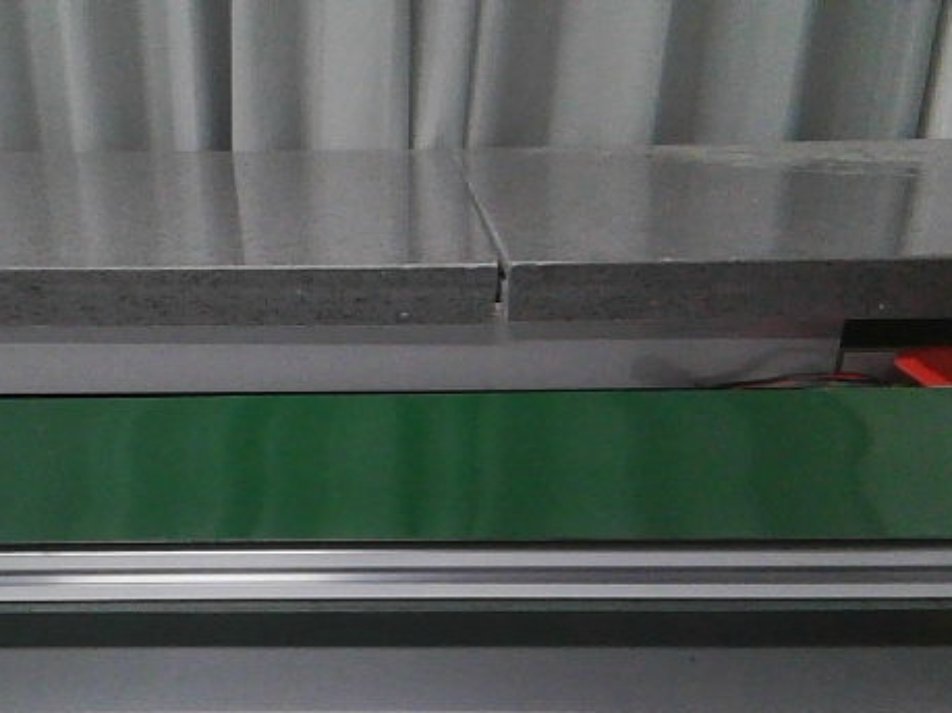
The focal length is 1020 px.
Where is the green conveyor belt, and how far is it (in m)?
(716, 463), 0.414 m
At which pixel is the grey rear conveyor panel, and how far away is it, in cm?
(81, 361), 68.9 cm
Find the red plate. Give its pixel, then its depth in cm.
(930, 365), 65.3 cm
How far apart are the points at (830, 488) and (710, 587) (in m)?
0.07
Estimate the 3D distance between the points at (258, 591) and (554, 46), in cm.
108.8
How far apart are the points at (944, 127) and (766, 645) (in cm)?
104.1
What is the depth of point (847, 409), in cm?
46.2
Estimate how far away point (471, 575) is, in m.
0.36
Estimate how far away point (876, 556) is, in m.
0.36
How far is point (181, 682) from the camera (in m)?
0.40
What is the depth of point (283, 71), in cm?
123.5
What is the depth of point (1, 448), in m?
0.44
